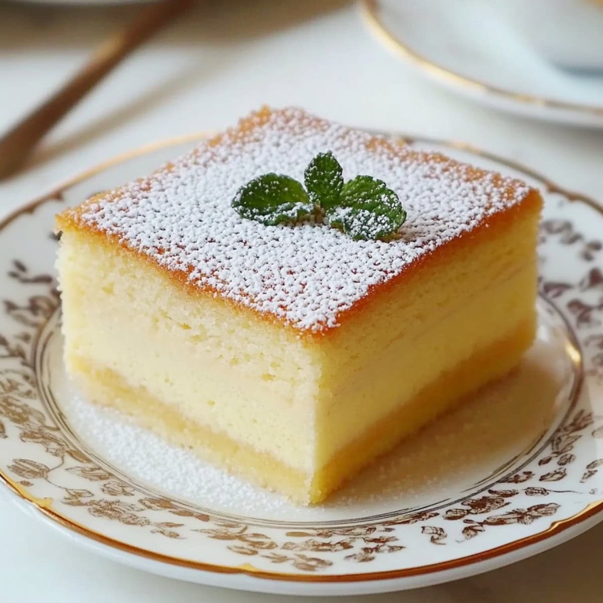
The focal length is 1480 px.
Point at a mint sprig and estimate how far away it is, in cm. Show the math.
Location: (323, 200)
Edges: (237, 192), (406, 212)
Apparent size = sqrt((406 - 237)**2 + (212 - 192)**2) = 170 px
Actual size ~ 3.5 cm
Depth = focal length * actual size / apparent size = 1480 * 3.5 / 170 = 30.5 cm
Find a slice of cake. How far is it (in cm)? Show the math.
Location: (295, 304)
Edges: (63, 322), (533, 286)
Apparent size = sqrt((533 - 63)**2 + (322 - 286)**2) = 471 px
Actual size ~ 9.7 cm
Depth = focal length * actual size / apparent size = 1480 * 9.7 / 471 = 30.5 cm
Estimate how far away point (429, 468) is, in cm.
30.2
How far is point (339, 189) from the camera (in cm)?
30.8
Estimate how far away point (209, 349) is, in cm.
29.7
